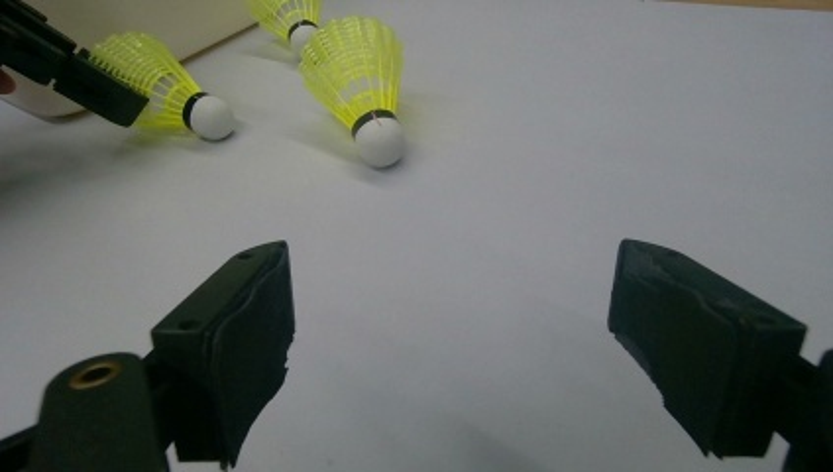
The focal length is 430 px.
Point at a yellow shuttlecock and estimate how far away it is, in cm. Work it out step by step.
Location: (136, 59)
Edges: (105, 41), (207, 139)
Apparent size = √((207 − 105)² + (139 − 41)²) = 141 px
True size ≈ 8.3 cm
Depth = focal length × true size ÷ apparent size = 430 × 8.3 ÷ 141 = 25.3 cm
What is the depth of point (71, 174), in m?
0.269
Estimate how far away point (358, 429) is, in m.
0.140
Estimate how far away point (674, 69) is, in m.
0.281
